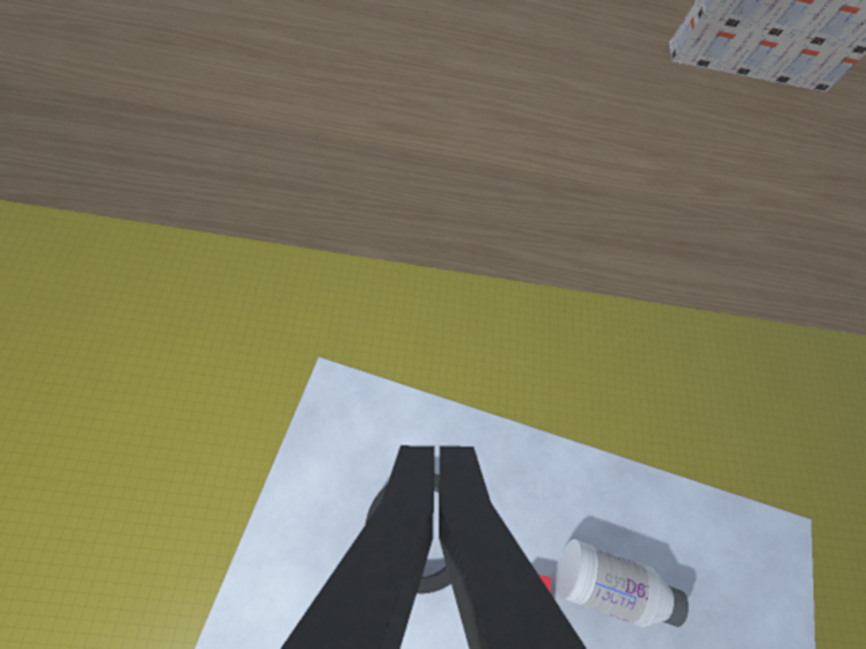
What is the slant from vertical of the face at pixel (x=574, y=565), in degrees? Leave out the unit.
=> 1
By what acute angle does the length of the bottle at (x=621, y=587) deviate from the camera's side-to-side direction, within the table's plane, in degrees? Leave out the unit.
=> 18
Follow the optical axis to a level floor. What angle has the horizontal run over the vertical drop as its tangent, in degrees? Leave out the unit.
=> 25
